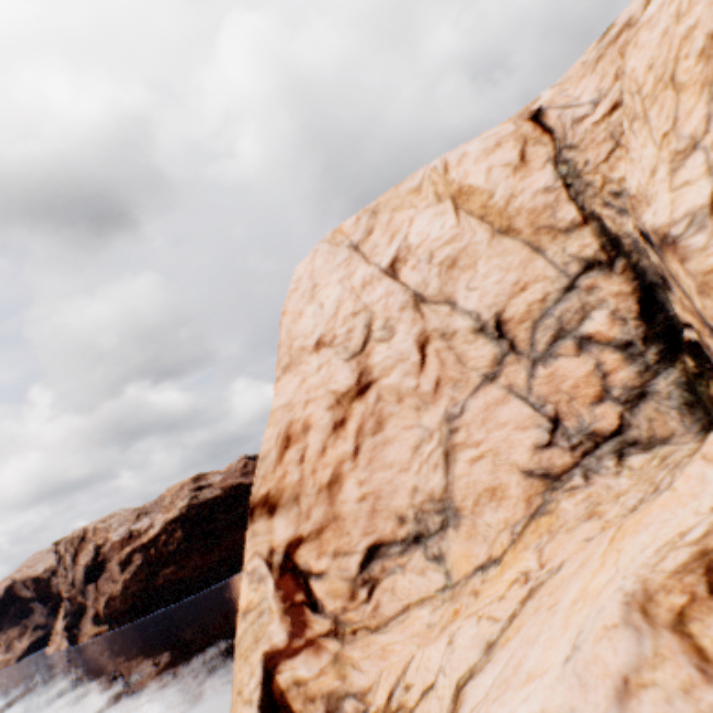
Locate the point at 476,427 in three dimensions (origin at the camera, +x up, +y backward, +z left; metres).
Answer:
(-3.94, -33.03, -6.67)

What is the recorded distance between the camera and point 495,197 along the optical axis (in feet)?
114

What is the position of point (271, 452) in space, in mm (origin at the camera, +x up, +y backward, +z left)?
(-6530, -39656, 5834)

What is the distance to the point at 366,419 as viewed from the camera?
37778mm

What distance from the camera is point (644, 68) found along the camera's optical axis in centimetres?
2311

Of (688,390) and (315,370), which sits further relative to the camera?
(315,370)

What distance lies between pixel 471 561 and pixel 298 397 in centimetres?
1596

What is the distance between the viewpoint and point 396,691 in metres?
24.7

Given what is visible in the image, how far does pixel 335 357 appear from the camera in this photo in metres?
41.0

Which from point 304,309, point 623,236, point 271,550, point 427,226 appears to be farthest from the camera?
point 304,309

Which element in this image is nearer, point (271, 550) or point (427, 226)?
point (271, 550)

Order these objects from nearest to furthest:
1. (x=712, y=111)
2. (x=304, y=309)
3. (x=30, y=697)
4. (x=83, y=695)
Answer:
(x=712, y=111)
(x=304, y=309)
(x=83, y=695)
(x=30, y=697)

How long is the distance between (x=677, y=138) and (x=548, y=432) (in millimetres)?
15122

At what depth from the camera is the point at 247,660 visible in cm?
3016

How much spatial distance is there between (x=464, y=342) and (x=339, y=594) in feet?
54.7

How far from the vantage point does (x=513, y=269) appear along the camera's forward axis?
34.0 m

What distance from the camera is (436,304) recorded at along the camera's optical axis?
3772 centimetres

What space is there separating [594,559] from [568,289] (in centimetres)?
1738

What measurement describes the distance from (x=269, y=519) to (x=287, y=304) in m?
16.3

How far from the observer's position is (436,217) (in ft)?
129

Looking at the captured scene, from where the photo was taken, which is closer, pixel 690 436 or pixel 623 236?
pixel 690 436

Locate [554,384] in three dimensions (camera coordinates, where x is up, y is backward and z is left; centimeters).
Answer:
(-150, -3146, -1041)

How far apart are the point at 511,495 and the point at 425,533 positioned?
5.80 meters
